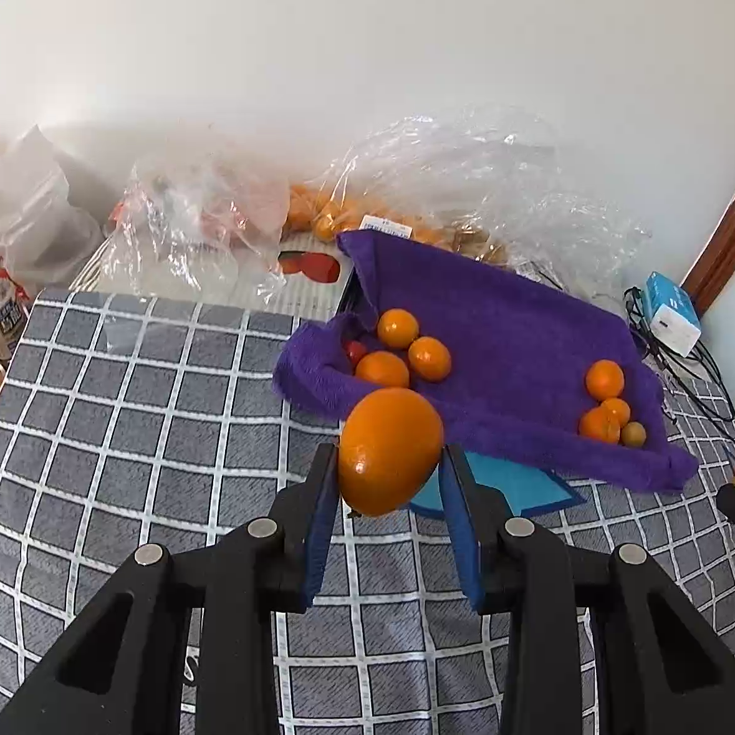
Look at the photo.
<question>With col = 1 - int(2 * x / width), which index would the purple terry towel @ x=521, y=342 get, column 1 or column 0?</question>
<answer>column 0</answer>
<question>If you stood opposite the camera facing the lens, which side is the purple terry towel @ x=521, y=342 on, right or left?</question>
<answer>left</answer>
